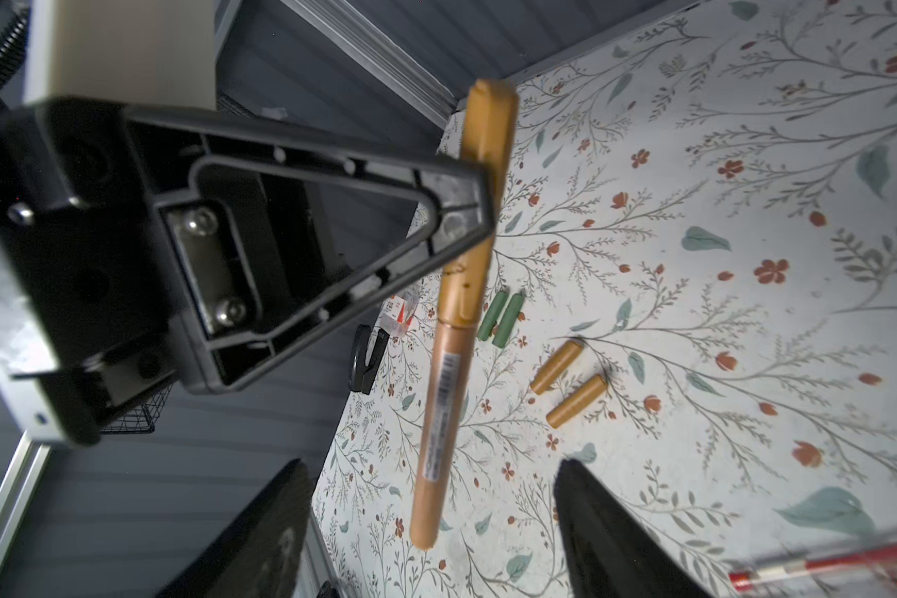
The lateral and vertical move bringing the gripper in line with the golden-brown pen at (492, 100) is 0.010 m right and 0.087 m up.
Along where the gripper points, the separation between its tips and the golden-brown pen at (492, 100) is 0.011 m.
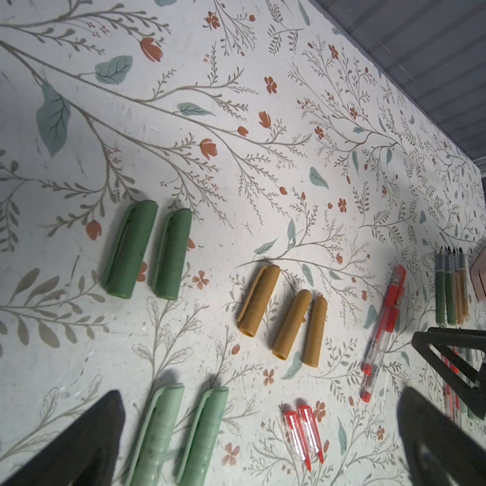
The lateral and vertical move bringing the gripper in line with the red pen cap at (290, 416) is 0.025 m right and 0.123 m down.
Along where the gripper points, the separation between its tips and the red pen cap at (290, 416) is 0.076 m.
